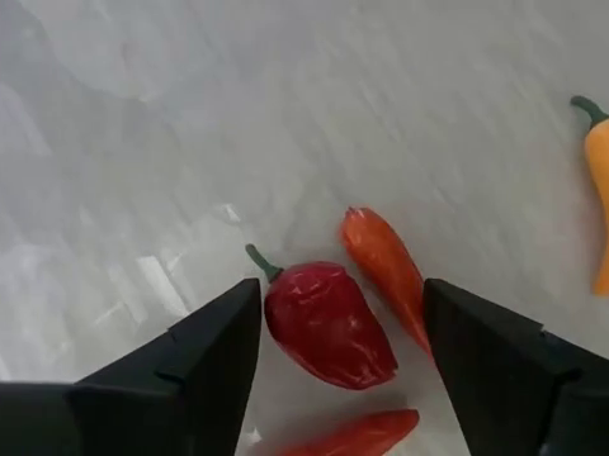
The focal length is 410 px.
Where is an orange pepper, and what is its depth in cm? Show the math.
Position in the image: (388, 269)
Endpoints: (378, 292), (415, 263)
Size in pixels = sqrt((415 - 378)^2 + (292 - 263)^2) = 47 px
True size ≈ 1.3 cm
Depth = focal length * true size / size in pixels = 410 * 1.3 / 47 = 11.3 cm
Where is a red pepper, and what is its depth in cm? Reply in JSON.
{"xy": [329, 324], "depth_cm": 10.2}
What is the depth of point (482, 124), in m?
0.129
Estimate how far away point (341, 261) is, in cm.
12.1
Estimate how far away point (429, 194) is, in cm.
12.5
